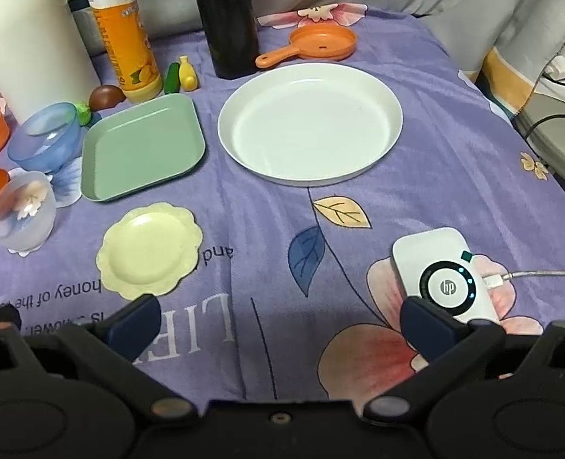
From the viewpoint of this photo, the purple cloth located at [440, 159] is 33.3 centimeters away.
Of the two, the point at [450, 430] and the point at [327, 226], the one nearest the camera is the point at [450, 430].
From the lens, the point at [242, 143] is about 37.0 centimeters away.
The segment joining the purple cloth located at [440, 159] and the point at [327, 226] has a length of 13.7 centimeters.
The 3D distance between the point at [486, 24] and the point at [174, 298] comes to 58.6 centimeters.
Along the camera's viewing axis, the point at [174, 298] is 27.7 centimeters out.
